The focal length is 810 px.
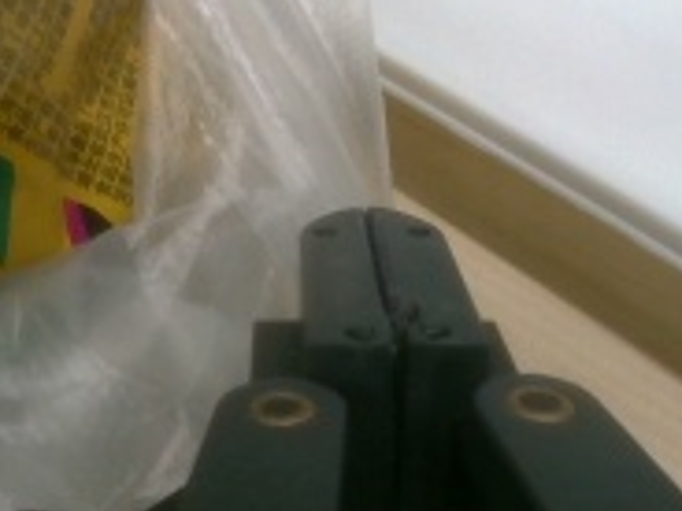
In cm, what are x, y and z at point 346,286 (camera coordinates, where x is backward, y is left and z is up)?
(-9.0, 0.0, -0.3)

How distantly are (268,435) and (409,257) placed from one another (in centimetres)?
3.6

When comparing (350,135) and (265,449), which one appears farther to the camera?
(350,135)

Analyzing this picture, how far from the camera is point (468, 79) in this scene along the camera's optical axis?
0.177 metres

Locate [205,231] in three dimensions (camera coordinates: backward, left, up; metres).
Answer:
(-0.144, 0.024, 0.004)

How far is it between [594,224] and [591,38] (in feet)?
0.155

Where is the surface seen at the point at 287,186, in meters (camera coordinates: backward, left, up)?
(-0.159, 0.011, 0.014)

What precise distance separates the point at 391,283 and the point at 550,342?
0.234 feet

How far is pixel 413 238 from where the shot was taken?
0.339ft

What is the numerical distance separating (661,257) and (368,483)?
0.100 meters

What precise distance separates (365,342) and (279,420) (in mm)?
14

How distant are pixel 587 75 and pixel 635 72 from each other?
0.034 feet

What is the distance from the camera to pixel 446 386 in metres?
0.080

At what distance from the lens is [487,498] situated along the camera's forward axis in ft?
0.225

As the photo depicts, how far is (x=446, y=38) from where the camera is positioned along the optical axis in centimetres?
18.1

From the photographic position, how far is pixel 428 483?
8.1 centimetres

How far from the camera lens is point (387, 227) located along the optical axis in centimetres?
10.8

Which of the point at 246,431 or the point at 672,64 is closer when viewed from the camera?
the point at 246,431

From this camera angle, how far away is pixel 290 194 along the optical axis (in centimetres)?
15.9

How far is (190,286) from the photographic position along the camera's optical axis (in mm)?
140
